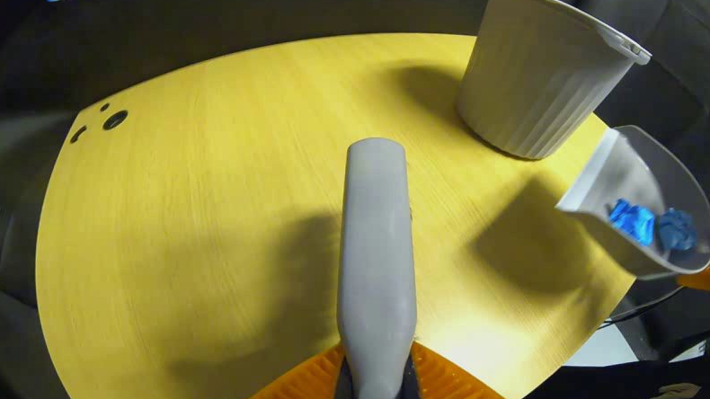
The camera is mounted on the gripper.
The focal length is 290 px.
camera to the spot at (166, 158) distance pls
In cm, please. Answer in JSON.

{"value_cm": 30.9}

distance from camera to the spot at (177, 295)? In cm, please. Answer in JSON.

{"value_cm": 21.1}

Quick one: the spot at (172, 194) or the spot at (476, 12), which is farther out from the camera? Answer in JSON.

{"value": "spot at (476, 12)"}

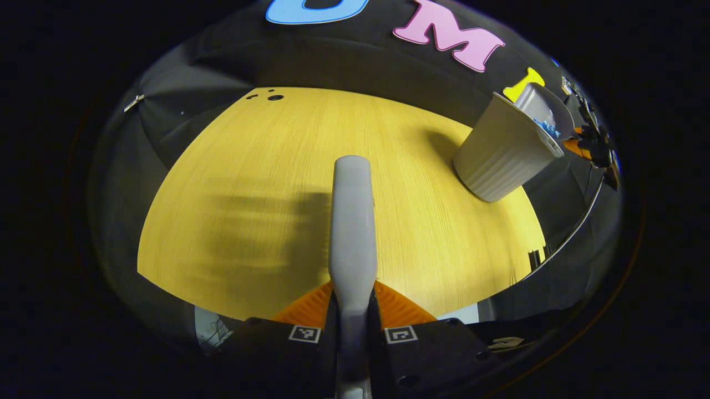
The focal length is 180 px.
camera to the spot at (285, 200) distance pls
In cm, please. Answer in JSON.

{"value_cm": 24.7}

distance from camera to the spot at (205, 165)? In cm, please. Answer in JSON.

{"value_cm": 24.8}

Quick one: the spot at (376, 180) or the spot at (279, 280), which is farther out from the camera? Answer in JSON.

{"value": "spot at (376, 180)"}

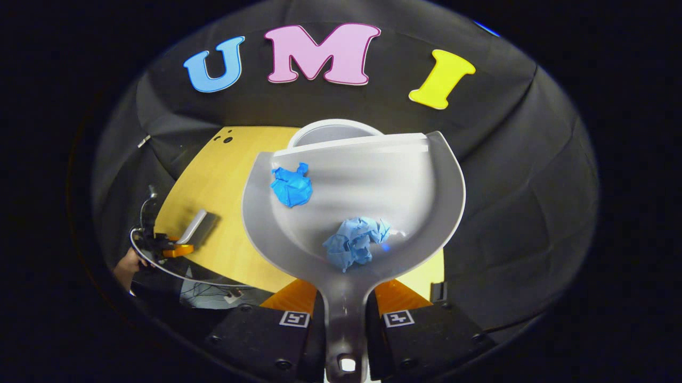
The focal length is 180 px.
camera to the spot at (243, 166) distance pls
In cm, please. Answer in JSON.

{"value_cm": 35.4}

distance from camera to the spot at (266, 311)? In cm, please. Answer in JSON.

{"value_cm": 6.1}

Quick one: the spot at (343, 164) or the spot at (393, 235), which is farther out from the camera? Answer in JSON.

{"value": "spot at (343, 164)"}

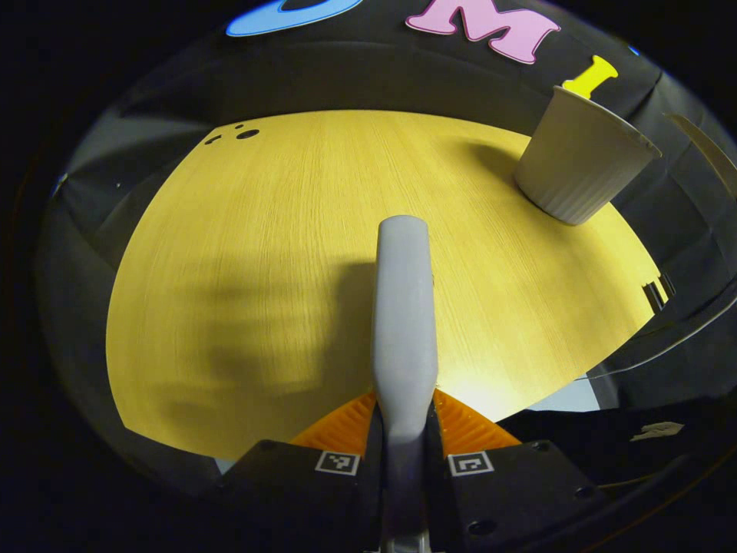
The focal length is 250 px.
camera to the spot at (511, 264) distance pls
In cm, please. Answer in JSON.

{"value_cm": 26.6}

distance from camera to the spot at (427, 326)? In cm, please. Answer in JSON.

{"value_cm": 11.5}

Quick one: the spot at (366, 133) or the spot at (424, 103), which is farther out from the camera? Answer in JSON.

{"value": "spot at (424, 103)"}

